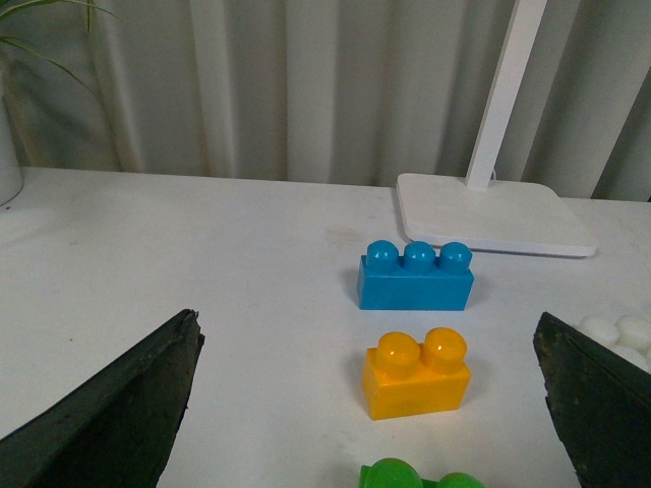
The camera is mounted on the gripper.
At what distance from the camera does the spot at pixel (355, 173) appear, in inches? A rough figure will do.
approx. 27 in

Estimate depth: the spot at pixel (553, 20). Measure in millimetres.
approx. 512 mm

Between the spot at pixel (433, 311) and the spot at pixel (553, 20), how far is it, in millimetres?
approx. 422 mm

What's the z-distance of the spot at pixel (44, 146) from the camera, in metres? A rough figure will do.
approx. 0.64 m

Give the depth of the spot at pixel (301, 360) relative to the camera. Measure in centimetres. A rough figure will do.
approx. 32 cm

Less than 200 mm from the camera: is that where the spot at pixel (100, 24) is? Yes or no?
no

